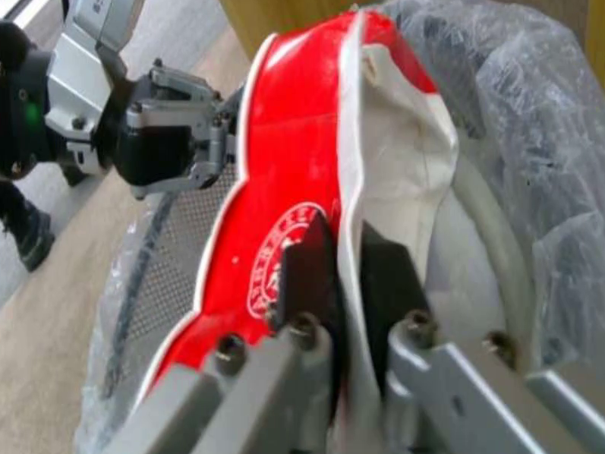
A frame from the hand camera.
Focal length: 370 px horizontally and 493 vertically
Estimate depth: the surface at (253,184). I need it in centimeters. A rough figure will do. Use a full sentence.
In camera coordinates, the surface at (253,184) has a depth of 17 cm.
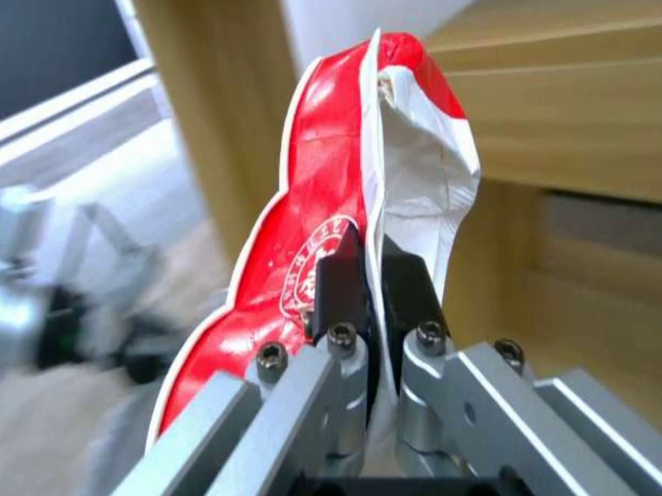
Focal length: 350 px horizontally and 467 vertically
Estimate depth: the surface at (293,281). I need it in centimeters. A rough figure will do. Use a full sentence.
In camera coordinates, the surface at (293,281) has a depth of 15 cm.
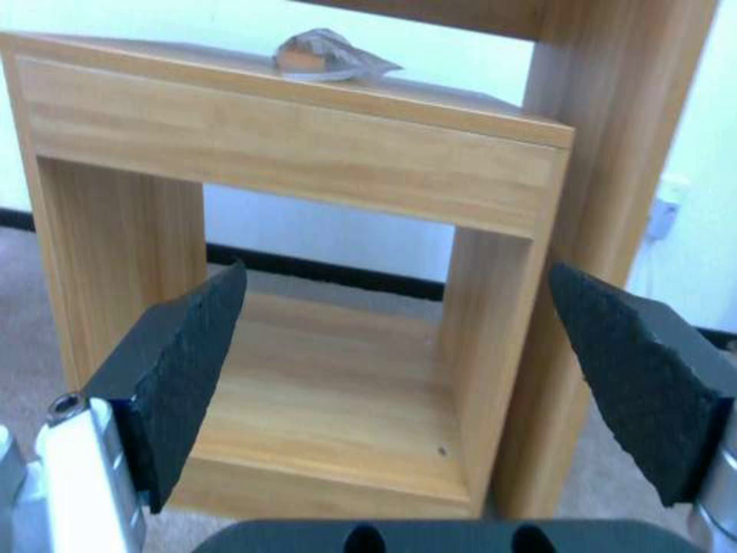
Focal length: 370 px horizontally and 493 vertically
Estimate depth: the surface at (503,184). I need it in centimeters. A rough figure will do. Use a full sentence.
In camera coordinates, the surface at (503,184) has a depth of 37 cm.
